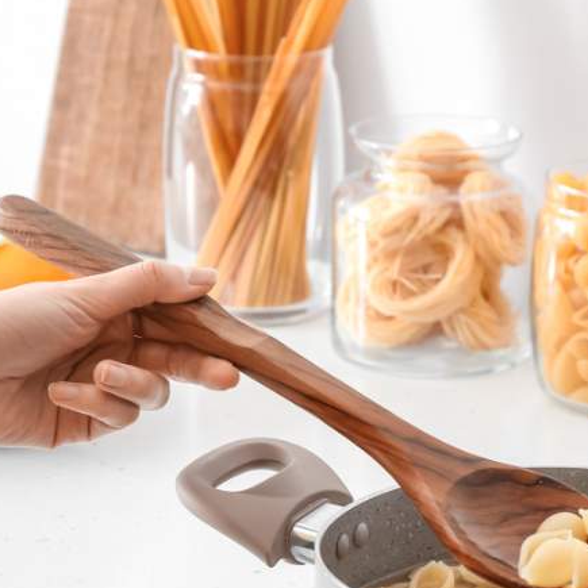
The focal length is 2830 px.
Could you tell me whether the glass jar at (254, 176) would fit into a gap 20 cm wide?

yes

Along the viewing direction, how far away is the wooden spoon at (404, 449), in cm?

approx. 118.9 cm

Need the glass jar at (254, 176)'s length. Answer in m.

approx. 0.153 m

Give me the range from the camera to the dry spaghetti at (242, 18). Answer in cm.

approx. 163.1 cm

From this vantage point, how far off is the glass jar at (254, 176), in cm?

approx. 162.6 cm

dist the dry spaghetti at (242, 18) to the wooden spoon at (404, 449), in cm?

approx. 51.4 cm

